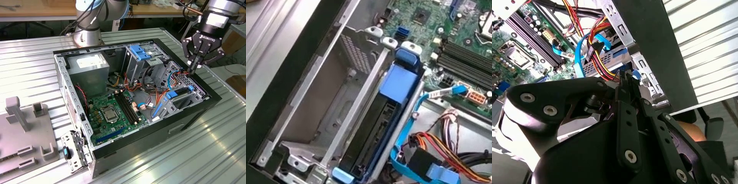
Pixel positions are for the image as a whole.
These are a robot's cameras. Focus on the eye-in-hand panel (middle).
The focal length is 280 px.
Q: I'm checking: the spot at 380,146 further than 400mm from the camera? Write 1 for yes and 0 for no.
A: 0
Q: How much is the distance from the disk at 379,126 to the spot at 342,175?
A: 47mm
Q: distance from camera to the disk at 379,126?
A: 218mm
Q: What distance is there between the spot at 340,99 and the spot at 458,34?
A: 184mm
Q: i need the depth for the spot at 447,54
A: 363mm
Q: The spot at 311,165 further away than the spot at 340,99? Write 1 for yes and 0 for no.
A: 0
Q: I'd like to know the distance between the spot at 308,147 and the spot at 311,165.
A: 62mm
Q: In this picture, how far from the camera is the spot at 308,147?
A: 274mm
